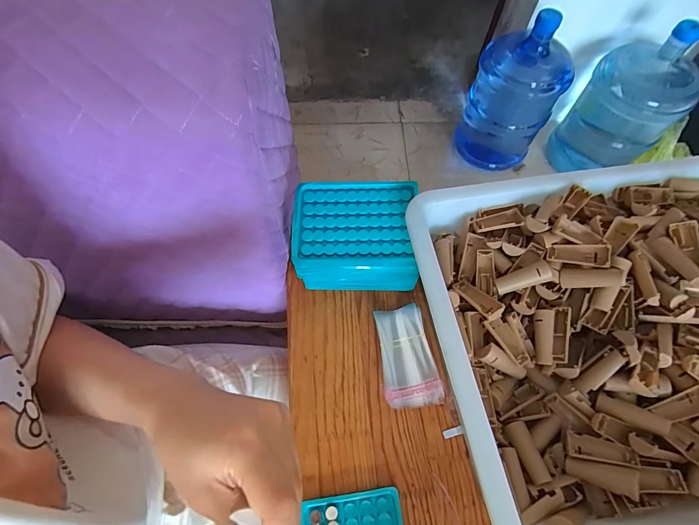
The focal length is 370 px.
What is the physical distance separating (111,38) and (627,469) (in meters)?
0.527

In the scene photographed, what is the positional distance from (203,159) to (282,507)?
24.7 centimetres

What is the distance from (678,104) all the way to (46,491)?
4.503 feet

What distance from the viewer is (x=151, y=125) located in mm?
277

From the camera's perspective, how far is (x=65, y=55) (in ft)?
0.903

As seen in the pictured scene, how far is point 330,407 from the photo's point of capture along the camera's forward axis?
1.306ft

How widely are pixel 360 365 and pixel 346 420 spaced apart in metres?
0.060

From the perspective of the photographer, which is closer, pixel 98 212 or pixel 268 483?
pixel 268 483

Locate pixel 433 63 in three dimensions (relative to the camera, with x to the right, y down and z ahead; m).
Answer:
(0.341, -0.811, 1.505)

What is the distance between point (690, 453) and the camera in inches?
11.79

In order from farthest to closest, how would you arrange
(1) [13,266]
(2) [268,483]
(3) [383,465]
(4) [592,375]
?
(3) [383,465], (4) [592,375], (1) [13,266], (2) [268,483]

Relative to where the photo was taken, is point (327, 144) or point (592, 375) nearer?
point (592, 375)

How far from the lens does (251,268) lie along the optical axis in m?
0.418

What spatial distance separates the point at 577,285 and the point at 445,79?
1363 mm

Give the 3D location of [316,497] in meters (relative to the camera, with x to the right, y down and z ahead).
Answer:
(-0.032, 0.227, 0.358)

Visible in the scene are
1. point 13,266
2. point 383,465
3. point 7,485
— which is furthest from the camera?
point 383,465

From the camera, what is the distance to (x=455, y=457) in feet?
1.234

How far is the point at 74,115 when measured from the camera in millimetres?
274

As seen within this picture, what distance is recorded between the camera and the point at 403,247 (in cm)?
37.7

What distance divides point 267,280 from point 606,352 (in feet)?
1.151

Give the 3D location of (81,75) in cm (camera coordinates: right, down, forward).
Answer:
(-19.7, -13.7, 27.2)

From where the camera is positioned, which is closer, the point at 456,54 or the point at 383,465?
the point at 383,465

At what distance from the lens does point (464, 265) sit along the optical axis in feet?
1.250
